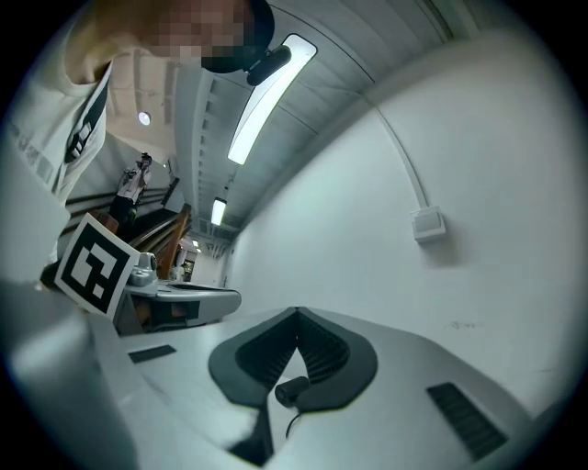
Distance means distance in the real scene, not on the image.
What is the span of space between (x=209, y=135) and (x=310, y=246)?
68.76 inches

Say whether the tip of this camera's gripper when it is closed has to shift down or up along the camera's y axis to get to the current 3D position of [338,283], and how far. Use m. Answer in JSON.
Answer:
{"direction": "down", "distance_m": 0.125}

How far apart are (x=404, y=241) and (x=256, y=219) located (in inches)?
77.19

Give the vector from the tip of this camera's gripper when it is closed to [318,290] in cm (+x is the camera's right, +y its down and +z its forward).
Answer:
(10.4, 18.4, 50.2)

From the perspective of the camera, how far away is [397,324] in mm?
302

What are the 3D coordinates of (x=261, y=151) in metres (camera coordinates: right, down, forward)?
(-0.429, -1.045, 1.487)

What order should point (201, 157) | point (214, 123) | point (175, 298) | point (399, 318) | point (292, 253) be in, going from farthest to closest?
1. point (201, 157)
2. point (214, 123)
3. point (292, 253)
4. point (399, 318)
5. point (175, 298)

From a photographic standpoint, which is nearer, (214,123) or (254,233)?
(214,123)

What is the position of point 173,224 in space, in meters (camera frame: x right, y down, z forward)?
(-2.118, -0.243, 1.911)

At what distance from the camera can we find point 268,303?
974 millimetres

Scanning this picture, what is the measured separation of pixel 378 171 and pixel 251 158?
161.1 centimetres

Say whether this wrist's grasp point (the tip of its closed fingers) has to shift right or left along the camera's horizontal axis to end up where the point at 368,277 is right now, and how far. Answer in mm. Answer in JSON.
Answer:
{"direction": "right", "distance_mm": 249}

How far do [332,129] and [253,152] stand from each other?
1007 mm

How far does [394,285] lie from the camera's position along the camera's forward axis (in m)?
0.349

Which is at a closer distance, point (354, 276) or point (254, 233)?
point (354, 276)

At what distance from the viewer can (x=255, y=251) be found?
161.1 cm

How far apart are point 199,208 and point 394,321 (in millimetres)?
3847

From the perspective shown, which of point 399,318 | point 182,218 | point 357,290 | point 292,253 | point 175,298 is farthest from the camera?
point 182,218

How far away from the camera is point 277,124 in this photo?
115.4 cm

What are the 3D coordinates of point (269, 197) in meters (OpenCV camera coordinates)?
(-0.374, -0.558, 1.837)

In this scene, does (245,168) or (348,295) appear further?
(245,168)

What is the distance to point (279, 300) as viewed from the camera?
0.856 m

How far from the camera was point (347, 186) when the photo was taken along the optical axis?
0.645 m

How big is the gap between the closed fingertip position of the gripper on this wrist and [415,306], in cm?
38.8

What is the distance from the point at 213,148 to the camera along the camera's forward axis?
1438 mm

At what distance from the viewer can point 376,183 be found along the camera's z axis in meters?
0.505

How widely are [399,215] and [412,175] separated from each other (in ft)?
0.511
